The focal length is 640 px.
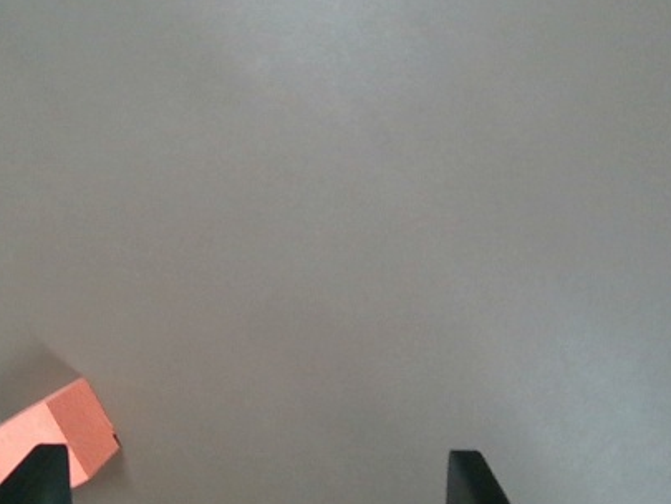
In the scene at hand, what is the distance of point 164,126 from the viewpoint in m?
0.45

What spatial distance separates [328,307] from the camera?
0.46 meters

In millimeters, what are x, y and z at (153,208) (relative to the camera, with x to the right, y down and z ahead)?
(-132, -32, 458)

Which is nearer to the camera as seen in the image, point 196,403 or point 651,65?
point 651,65

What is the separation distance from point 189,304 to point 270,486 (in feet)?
0.49

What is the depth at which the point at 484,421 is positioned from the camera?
1.518 ft

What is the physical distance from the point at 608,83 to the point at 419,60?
0.12 m

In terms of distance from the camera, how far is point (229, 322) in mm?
464

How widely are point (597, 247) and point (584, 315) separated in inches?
1.87

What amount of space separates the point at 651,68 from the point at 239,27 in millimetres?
277

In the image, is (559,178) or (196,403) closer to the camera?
(559,178)

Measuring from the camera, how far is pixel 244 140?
449 millimetres

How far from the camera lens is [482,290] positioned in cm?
45.2

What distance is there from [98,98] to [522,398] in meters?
0.37

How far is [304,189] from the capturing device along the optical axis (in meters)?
0.45

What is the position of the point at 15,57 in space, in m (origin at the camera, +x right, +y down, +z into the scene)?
(-0.233, -0.142, 0.451)

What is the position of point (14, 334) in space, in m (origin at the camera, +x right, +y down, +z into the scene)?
(-0.245, 0.062, 0.475)

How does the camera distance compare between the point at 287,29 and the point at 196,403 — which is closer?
the point at 287,29

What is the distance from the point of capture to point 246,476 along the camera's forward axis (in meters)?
0.48

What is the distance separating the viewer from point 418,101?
1.442 ft

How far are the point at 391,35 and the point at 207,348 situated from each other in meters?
0.26
